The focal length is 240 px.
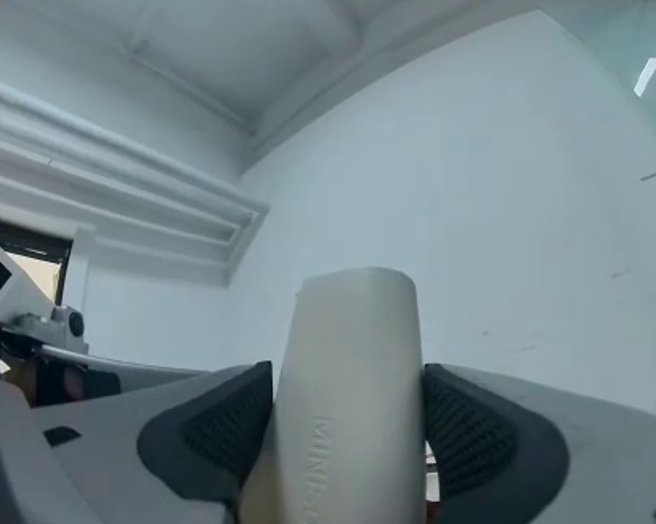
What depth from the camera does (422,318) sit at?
37.50 inches

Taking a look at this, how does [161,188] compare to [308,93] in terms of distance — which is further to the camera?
[308,93]

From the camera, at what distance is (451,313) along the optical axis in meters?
0.881

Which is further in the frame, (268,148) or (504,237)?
(268,148)

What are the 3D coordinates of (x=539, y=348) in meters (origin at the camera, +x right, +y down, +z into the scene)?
(0.732, 0.318, 0.658)

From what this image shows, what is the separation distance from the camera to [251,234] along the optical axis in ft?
6.177

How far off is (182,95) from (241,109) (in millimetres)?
691

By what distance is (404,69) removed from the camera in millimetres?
1275

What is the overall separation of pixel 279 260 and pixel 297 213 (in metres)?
0.329

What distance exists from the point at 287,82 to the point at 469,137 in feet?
7.151

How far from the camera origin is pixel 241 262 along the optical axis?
1.891 metres

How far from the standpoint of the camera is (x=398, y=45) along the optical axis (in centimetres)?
160.5

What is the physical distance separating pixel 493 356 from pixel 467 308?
0.204 meters

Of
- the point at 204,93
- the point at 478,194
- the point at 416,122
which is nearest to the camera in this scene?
the point at 478,194

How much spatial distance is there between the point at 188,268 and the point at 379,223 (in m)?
1.501

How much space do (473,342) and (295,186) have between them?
4.651ft

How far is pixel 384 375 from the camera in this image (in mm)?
85

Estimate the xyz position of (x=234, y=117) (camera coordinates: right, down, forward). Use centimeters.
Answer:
(-106.6, -160.2, 238.1)

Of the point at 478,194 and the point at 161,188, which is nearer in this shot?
the point at 478,194

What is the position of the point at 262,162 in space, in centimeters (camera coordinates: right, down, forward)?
(-59.6, -88.2, 203.6)

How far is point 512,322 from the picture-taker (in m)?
0.734

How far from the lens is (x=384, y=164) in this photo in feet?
4.015

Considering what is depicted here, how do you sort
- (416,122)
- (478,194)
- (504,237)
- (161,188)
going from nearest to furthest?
(504,237) → (478,194) → (416,122) → (161,188)
